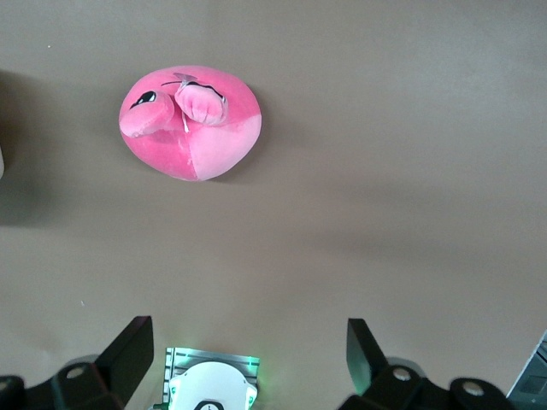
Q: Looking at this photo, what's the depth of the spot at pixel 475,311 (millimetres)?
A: 665
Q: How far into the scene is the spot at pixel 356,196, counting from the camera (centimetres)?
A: 57.2
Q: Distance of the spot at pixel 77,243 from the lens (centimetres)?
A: 59.3
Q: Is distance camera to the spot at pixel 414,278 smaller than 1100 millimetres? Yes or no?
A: yes
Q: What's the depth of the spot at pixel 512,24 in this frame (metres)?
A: 0.481
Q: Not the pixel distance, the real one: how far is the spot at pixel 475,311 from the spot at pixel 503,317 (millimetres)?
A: 65
